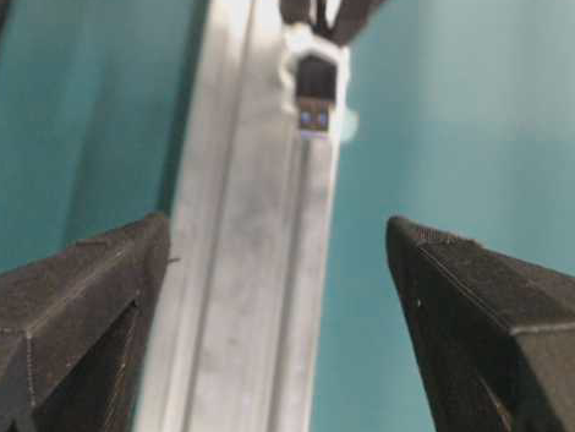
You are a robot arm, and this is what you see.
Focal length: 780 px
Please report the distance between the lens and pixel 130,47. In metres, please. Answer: 0.337 m.
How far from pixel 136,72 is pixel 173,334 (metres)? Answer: 0.118 m.
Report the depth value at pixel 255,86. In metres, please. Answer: 0.315 m.
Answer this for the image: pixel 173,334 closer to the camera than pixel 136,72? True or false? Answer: True.
